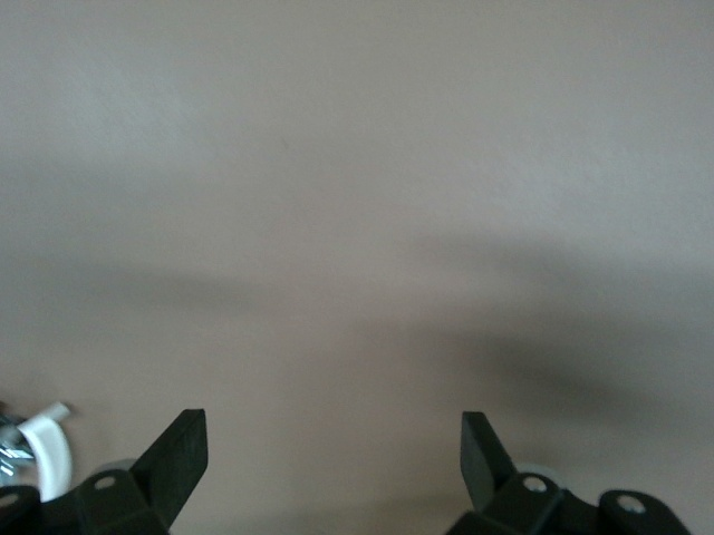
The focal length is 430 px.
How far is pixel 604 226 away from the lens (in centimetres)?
38.5

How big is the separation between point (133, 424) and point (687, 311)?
0.53m

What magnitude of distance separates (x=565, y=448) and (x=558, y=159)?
282 mm

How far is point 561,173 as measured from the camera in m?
0.37

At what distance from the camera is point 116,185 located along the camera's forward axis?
354 mm

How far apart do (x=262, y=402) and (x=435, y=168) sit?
26.2 centimetres

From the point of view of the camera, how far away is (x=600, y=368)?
1.356 feet

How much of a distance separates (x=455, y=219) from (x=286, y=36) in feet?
0.66

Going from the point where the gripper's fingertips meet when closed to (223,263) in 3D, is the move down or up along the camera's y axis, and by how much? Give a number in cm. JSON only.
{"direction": "up", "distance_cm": 7.0}

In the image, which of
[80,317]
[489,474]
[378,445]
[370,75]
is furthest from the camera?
[378,445]

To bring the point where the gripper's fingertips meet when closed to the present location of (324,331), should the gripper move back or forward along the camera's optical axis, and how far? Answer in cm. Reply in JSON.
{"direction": "forward", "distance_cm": 22.5}

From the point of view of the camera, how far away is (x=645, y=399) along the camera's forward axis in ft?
1.39

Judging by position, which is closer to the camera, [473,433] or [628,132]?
[473,433]

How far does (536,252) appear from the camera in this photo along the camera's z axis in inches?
15.20

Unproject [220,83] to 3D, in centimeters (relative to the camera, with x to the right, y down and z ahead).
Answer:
(-11.2, -15.1, 34.3)

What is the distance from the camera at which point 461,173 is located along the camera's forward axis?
1.208 ft

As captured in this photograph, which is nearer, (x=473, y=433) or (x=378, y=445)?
(x=473, y=433)

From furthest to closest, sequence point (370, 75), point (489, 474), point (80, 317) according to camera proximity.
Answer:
point (80, 317) → point (370, 75) → point (489, 474)

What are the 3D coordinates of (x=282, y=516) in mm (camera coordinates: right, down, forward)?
(-77, 243, 426)

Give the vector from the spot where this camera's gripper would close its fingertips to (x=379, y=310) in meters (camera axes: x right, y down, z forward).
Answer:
(0.028, -0.028, 0.224)

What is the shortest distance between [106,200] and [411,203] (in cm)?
25.4

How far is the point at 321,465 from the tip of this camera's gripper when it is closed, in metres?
0.28

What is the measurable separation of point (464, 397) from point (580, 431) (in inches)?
5.00

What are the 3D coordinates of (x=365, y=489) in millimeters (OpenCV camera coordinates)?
(5, 215, 425)

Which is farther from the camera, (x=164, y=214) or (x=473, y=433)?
(x=164, y=214)

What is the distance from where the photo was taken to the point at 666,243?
0.39 metres

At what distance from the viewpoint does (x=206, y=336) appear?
0.38m
